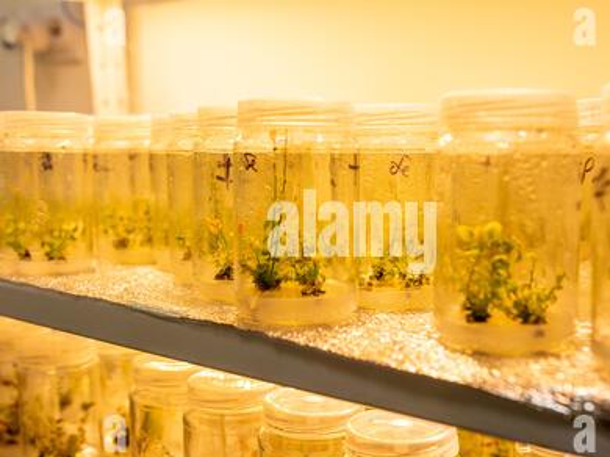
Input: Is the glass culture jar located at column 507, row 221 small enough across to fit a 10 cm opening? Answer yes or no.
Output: Yes
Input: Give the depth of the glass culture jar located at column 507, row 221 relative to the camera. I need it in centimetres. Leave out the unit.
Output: 57.3
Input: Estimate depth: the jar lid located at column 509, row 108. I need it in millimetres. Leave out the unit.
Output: 557
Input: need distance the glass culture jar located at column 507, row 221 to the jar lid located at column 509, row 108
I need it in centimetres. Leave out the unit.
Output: 5.8
